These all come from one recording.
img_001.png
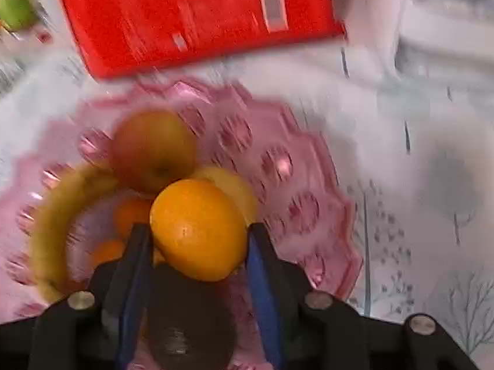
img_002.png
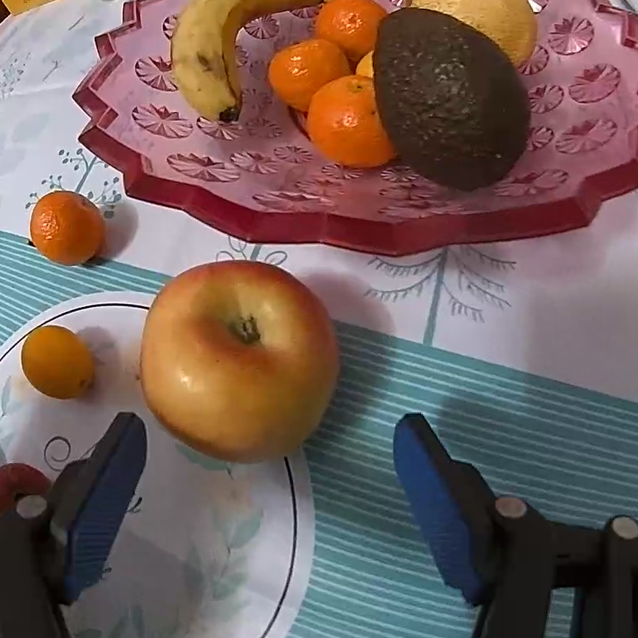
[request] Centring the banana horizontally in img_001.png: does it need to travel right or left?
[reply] right
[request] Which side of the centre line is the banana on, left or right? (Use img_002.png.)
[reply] left
